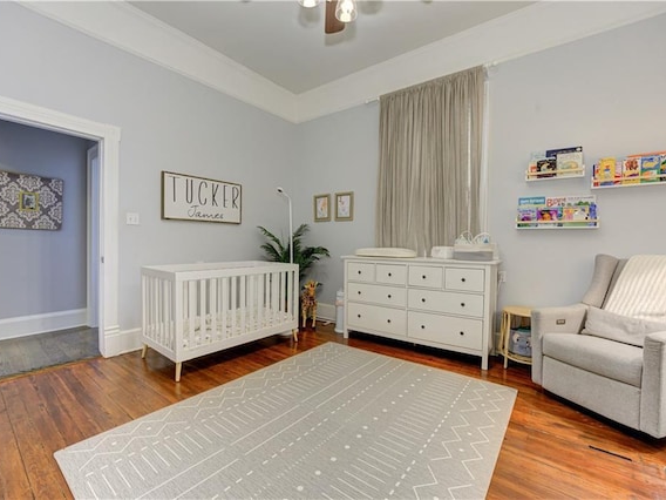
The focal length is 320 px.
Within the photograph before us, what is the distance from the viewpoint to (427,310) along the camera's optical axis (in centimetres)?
298

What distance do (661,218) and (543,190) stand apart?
0.77 metres

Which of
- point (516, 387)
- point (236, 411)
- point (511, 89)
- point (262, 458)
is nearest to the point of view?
point (262, 458)

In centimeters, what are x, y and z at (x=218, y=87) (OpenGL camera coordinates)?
(-129, 182, -354)

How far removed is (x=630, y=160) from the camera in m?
2.51

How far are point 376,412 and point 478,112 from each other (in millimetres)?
2811

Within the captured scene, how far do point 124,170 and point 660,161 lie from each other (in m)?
4.25

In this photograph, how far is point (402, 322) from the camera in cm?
311

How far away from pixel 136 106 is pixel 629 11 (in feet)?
13.5

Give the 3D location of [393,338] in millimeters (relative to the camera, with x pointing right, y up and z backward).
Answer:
(597, -888, -3239)

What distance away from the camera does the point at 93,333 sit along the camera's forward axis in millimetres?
3391

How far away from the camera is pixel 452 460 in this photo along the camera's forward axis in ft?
5.05

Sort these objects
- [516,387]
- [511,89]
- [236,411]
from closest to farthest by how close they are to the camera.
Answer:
[236,411]
[516,387]
[511,89]

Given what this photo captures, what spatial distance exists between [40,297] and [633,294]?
5381 mm

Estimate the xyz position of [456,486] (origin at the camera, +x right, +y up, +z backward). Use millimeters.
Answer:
(518, -997, -1375)

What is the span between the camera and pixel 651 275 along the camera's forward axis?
224 cm

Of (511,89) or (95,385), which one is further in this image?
(511,89)

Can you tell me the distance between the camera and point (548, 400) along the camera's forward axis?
2.19 m

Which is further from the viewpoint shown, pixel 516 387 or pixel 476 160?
pixel 476 160

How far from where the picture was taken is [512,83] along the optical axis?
3.01 m

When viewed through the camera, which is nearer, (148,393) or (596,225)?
(148,393)

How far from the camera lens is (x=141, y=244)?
294cm

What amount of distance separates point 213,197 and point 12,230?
6.86 feet
